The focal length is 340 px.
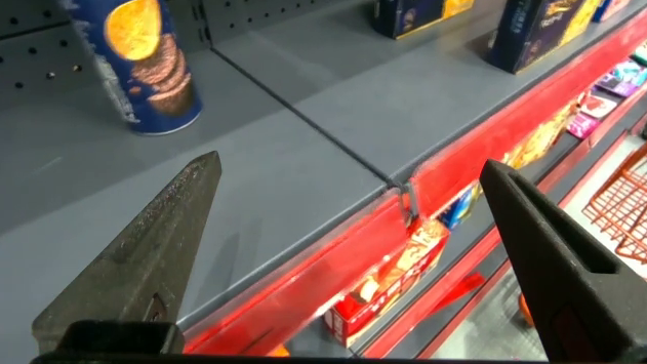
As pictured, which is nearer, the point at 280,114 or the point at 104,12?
the point at 104,12

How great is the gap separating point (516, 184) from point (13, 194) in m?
0.307

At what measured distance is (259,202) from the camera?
22.8 cm

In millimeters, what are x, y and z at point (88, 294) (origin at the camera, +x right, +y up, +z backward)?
(-51, -24, -71)

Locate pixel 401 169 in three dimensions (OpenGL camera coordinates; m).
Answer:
(0.058, 0.009, -0.249)

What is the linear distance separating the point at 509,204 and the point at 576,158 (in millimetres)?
938

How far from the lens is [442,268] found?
651 millimetres

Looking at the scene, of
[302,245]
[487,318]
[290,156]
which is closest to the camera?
[302,245]

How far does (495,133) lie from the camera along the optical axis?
296 mm

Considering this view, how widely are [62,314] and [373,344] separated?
555 mm

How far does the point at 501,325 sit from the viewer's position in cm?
105.2

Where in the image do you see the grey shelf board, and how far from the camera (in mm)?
(302, 130), 279 mm

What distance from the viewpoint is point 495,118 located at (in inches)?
11.61

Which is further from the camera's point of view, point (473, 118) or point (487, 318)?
point (487, 318)

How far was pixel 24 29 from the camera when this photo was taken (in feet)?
0.917

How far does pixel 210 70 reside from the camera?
344mm

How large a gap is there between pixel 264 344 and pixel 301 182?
10.7 cm

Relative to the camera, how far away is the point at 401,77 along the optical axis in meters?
0.338
